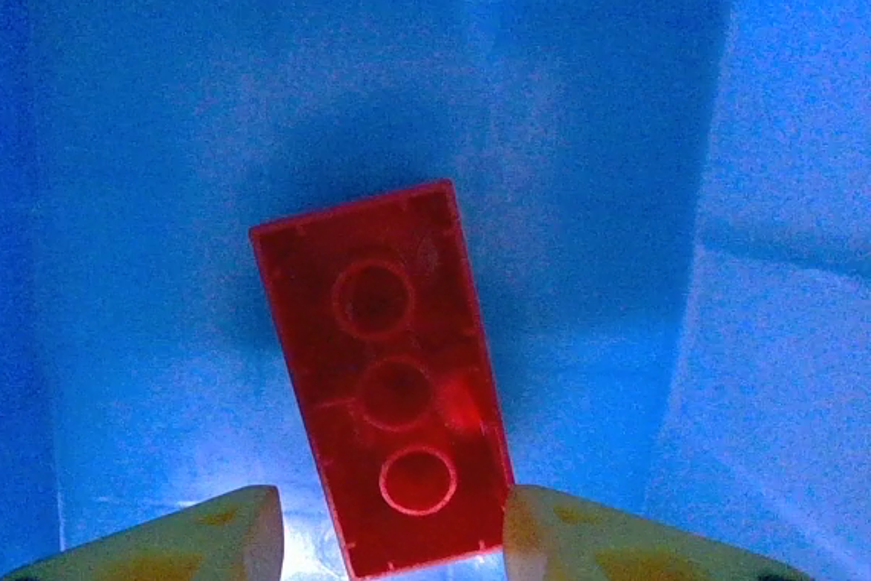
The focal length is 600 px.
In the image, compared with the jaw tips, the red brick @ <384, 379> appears higher.
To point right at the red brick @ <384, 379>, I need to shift 0.1 inches left and 0.6 inches up.
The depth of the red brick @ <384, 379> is 3.9 inches.
